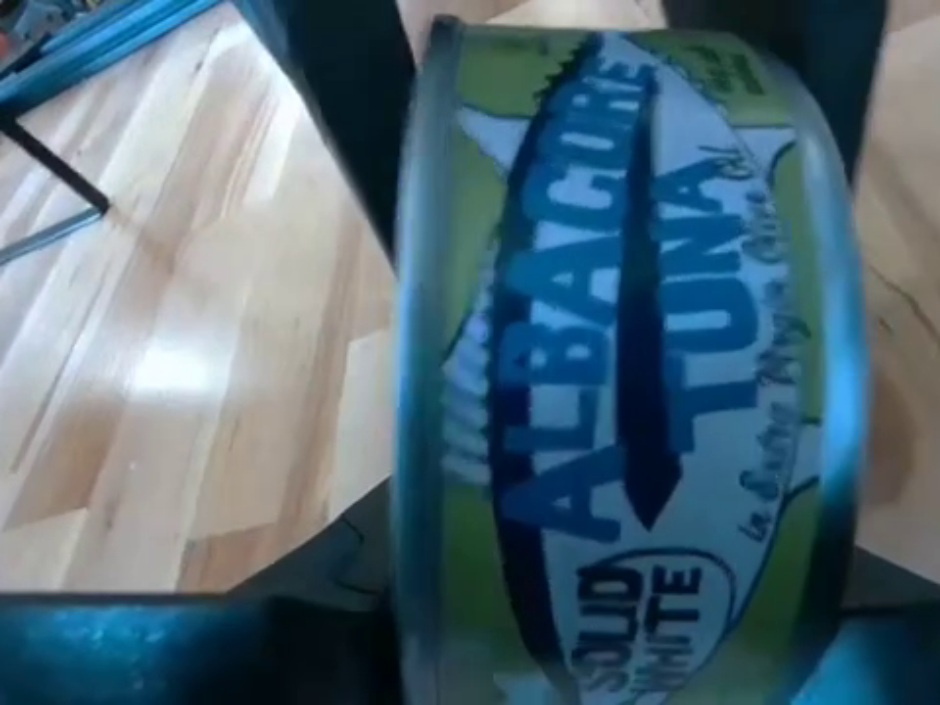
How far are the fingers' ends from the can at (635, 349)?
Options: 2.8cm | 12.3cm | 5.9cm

5.9cm

